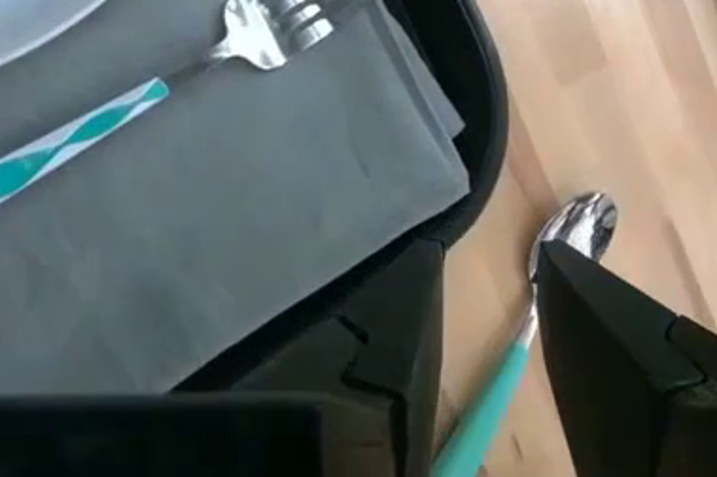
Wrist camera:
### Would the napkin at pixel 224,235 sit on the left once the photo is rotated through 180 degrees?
no

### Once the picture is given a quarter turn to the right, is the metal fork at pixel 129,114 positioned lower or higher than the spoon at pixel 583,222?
higher

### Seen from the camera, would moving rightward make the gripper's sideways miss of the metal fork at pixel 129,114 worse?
yes

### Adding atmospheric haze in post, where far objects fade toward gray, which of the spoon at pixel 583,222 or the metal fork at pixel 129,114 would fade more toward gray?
the spoon

